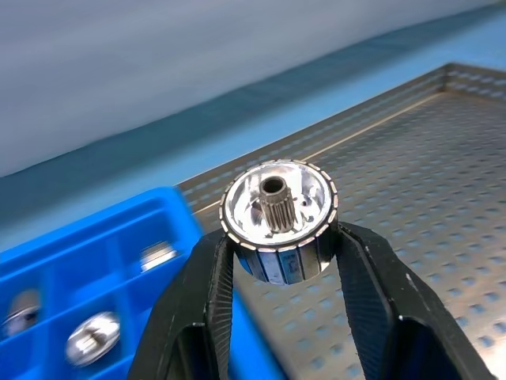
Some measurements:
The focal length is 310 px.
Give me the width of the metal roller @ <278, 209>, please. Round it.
Roughly 0.03 m
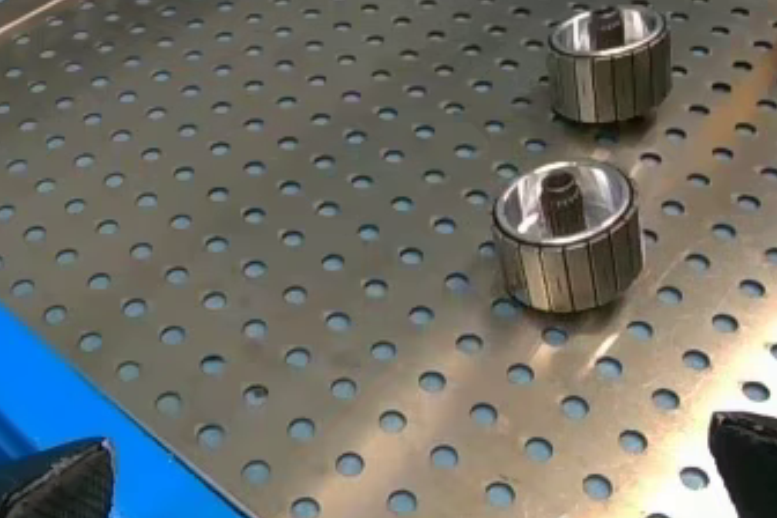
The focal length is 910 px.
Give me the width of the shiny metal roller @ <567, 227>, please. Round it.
Roughly 0.04 m
